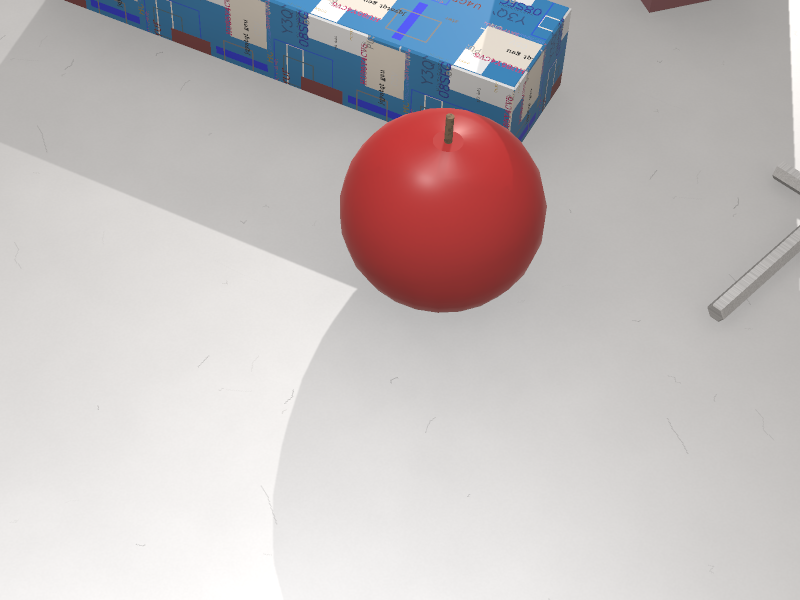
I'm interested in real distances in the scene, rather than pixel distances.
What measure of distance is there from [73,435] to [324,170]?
0.14m

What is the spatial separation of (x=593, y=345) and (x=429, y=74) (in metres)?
0.11

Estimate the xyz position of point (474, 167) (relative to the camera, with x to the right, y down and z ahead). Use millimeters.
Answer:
(22, -39, 475)

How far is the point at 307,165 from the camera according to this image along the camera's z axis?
556 mm

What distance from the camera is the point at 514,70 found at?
53.6cm

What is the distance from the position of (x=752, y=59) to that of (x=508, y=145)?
158 mm

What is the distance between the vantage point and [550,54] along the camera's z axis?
21.89 inches

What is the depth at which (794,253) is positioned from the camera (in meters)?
0.53

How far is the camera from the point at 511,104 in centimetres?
53.6

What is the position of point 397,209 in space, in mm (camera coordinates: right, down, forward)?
(-1, -27, 474)

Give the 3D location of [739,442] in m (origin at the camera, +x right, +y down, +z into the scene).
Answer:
(0.103, 0.043, 0.485)

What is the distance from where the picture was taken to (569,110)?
1.898 feet

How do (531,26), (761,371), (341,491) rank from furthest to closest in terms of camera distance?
1. (531,26)
2. (761,371)
3. (341,491)

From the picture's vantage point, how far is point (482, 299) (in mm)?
492

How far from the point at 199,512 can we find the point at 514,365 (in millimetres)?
110

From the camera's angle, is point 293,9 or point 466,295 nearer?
point 466,295

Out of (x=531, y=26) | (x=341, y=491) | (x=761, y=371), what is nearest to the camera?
(x=341, y=491)

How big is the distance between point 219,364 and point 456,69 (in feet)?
0.42

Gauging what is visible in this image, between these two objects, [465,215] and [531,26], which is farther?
[531,26]

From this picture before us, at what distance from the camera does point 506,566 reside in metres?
0.45

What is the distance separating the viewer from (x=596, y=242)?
0.54 m

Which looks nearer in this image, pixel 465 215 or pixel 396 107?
pixel 465 215

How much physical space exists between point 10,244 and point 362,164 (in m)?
0.13
